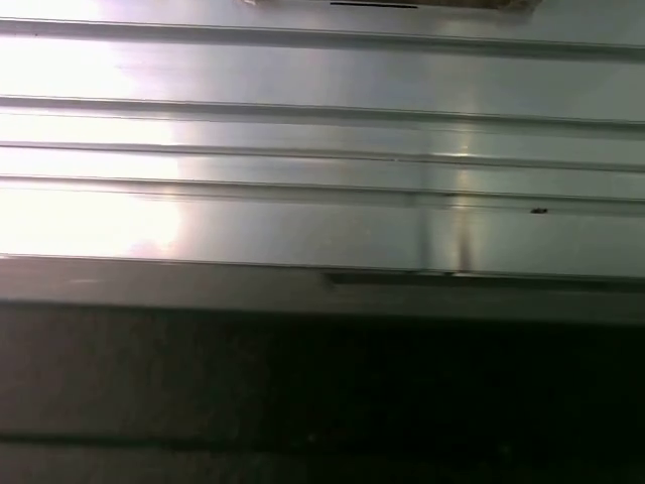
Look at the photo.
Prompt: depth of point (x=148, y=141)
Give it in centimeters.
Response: 20.6 cm

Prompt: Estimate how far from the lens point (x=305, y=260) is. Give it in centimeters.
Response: 20.9 cm

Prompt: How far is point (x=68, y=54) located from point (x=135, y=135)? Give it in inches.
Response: 2.1 in

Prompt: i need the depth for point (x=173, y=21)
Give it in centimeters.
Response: 20.3 cm

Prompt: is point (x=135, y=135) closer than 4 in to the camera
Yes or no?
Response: no

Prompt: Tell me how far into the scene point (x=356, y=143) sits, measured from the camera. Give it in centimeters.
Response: 20.9 cm

